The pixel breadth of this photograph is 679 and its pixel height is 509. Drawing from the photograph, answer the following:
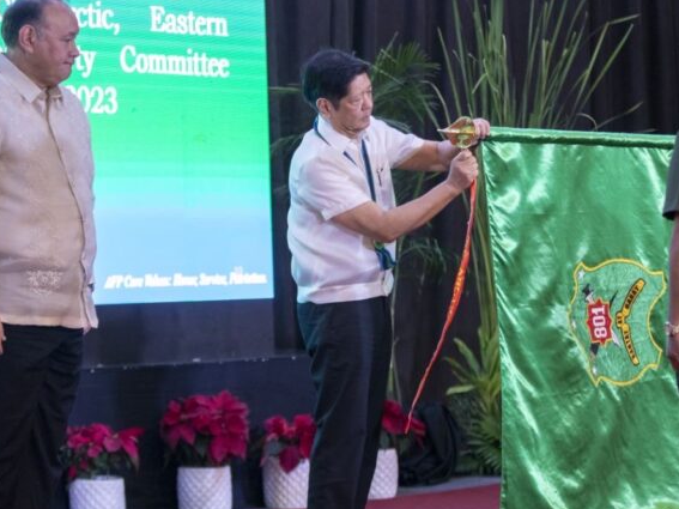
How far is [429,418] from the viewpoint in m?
6.13

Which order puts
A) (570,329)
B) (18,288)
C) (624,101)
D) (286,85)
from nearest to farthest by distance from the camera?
1. (18,288)
2. (570,329)
3. (286,85)
4. (624,101)

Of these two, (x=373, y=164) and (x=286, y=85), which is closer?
(x=373, y=164)

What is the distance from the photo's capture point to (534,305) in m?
3.98

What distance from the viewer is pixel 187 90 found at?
5.60 metres

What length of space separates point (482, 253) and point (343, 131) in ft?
8.96

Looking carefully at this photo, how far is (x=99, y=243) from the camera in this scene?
537 cm

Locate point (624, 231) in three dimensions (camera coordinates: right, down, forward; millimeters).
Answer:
(779, -62, 4191)

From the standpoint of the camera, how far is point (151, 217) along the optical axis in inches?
217

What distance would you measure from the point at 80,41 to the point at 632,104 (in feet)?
11.1

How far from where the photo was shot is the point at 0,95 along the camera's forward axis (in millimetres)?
3438

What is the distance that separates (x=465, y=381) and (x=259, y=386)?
1.26 metres

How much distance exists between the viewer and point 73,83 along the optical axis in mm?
5321

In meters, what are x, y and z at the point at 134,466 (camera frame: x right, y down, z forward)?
(-0.69, 0.71, 5.15)

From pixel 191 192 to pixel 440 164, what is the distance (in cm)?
174

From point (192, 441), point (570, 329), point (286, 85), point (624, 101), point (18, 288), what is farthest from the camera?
point (624, 101)

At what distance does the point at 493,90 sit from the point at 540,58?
87 centimetres

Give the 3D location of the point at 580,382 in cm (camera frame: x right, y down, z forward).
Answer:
(63, 34, 404)

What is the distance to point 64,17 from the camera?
350cm

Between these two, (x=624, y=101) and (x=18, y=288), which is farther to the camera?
(x=624, y=101)

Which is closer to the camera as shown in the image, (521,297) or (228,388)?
(521,297)

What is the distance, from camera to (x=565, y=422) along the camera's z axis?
400cm

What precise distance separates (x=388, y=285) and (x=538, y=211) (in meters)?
0.48
